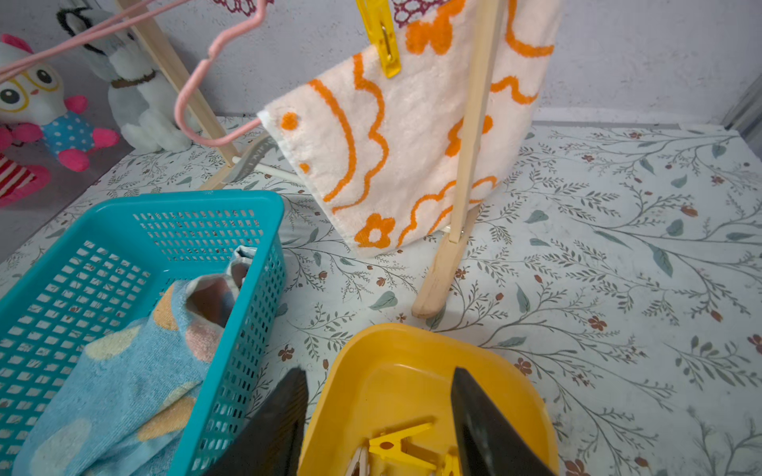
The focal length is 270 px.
the white towel at [366, 133] lateral displacement from the gripper axis: Left 11 millimeters.
the light blue towel at [109, 427] offset from fingertips: Left 202 millimeters, down 123 millimeters, forward 53 millimeters.
the yellow tray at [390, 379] sideways correction: Right 11 millimeters.
the teal basket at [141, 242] sideways distance from gripper: Left 319 millimeters.
Tool tip up/down in camera frame to the white towel at [366, 133]: Up.
the yellow tray offset from the gripper tips along pointing direction: 113 millimeters.
